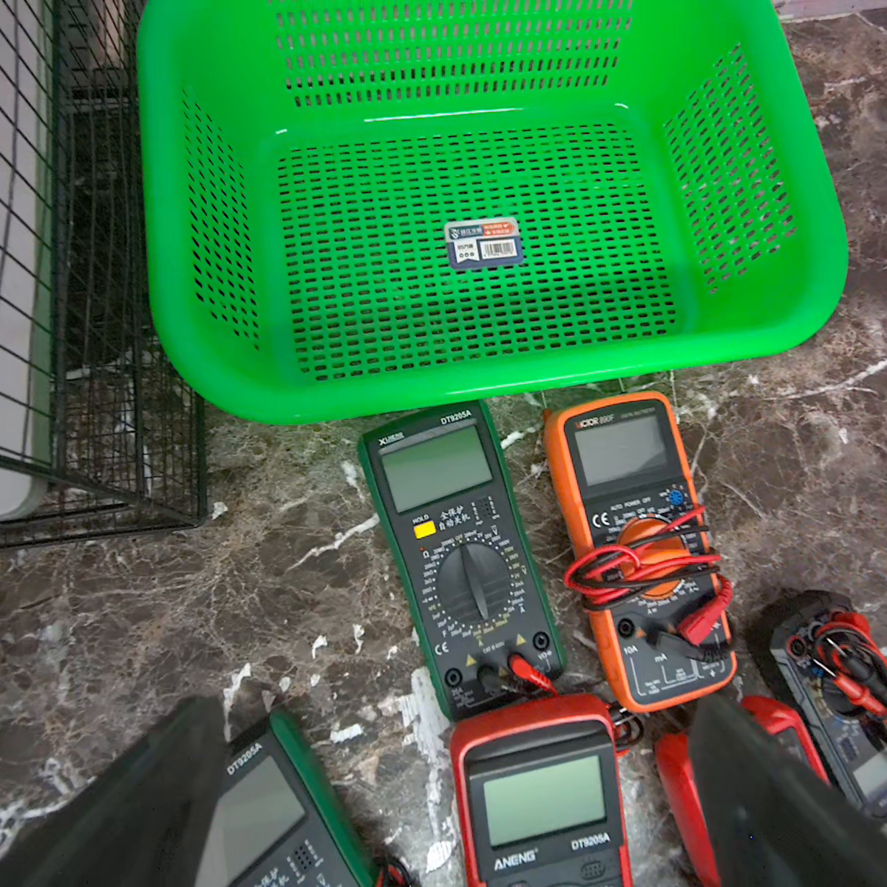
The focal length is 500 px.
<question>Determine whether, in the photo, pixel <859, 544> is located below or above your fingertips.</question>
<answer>Above</answer>
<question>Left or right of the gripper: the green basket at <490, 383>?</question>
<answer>Right</answer>
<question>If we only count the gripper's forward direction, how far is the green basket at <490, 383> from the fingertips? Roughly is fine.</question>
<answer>~17 cm</answer>
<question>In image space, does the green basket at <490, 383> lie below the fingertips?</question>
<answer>No</answer>
